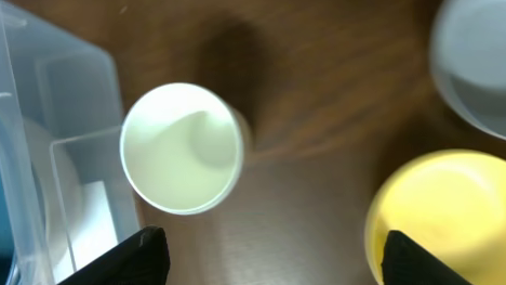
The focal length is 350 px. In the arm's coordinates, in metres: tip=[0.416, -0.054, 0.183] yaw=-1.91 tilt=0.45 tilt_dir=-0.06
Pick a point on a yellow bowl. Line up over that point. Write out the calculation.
Yellow bowl: pixel (469, 205)
Going straight down, the gripper lands at: (302, 173)
Error right in the image ≈ 0.128 m
Error up in the image ≈ -0.022 m
Image right, in the arm's axes = (cos(yaw), sin(yaw)) = (cos(-1.91), sin(-1.91)) = (-0.333, -0.943)
Image up, in the arm's axes = (-sin(yaw), cos(yaw)) = (0.943, -0.333)
Move = error right * image right + error up * image up = 0.128 * (-0.333, -0.943) + (-0.022) * (0.943, -0.333) = (-0.063, -0.113) m
Target = tip + move = (0.416, -0.054) + (-0.063, -0.113) = (0.353, -0.167) m
Length of the move = sqrt((-0.063)^2 + (-0.113)^2) = 0.129 m
Already lined up (within 0.02 m)? 0.129 >= 0.02, so no
